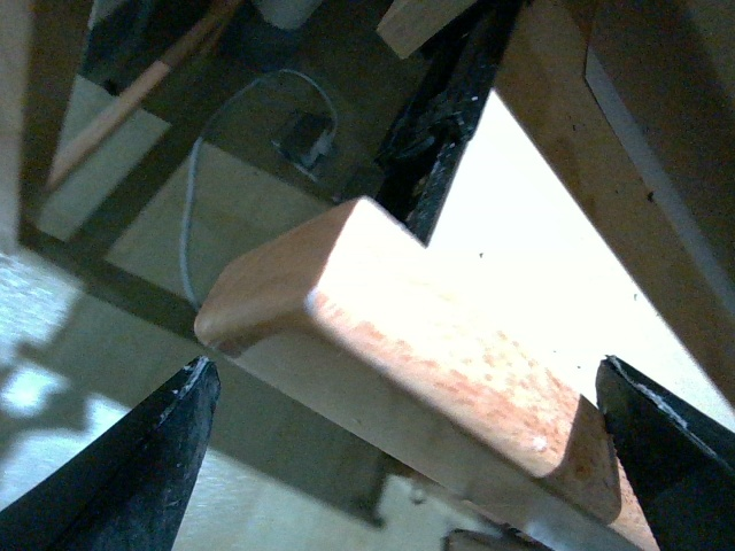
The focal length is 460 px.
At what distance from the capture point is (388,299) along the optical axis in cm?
7.2

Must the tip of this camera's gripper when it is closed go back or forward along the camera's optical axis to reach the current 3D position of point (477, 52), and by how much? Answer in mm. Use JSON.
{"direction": "forward", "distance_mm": 33}

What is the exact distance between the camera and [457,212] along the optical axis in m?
0.108

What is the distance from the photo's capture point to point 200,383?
91 mm

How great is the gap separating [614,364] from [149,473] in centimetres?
9.1

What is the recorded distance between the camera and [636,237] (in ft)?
0.586

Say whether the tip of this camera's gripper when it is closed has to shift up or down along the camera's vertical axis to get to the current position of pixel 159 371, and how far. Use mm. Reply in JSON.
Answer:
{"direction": "down", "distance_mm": 114}

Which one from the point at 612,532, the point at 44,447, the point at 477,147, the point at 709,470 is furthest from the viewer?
the point at 44,447

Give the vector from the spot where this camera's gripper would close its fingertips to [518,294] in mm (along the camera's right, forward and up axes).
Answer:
(30, 17, 18)

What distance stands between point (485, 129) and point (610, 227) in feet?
0.242

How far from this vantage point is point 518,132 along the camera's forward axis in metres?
0.136

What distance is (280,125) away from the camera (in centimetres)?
85.1

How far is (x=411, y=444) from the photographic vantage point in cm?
9.2

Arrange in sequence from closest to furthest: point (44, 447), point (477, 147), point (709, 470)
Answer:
point (709, 470) < point (477, 147) < point (44, 447)

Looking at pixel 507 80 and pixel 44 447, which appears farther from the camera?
pixel 44 447

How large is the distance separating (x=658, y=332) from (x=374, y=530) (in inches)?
29.14

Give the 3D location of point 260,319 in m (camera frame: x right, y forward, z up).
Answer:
(-0.017, 0.074, -0.006)

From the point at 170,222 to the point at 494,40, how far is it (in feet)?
2.292

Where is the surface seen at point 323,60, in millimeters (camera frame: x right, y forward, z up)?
(-88, 915, 446)

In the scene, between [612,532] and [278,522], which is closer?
[612,532]

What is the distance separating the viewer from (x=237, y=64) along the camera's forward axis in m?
0.828

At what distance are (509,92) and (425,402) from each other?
104 mm

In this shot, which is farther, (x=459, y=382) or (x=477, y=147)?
(x=477, y=147)

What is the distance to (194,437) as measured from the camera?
0.089 metres

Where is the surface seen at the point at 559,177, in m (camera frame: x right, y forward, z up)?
(0.063, 0.150, 0.034)

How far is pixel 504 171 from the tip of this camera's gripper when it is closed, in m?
0.064
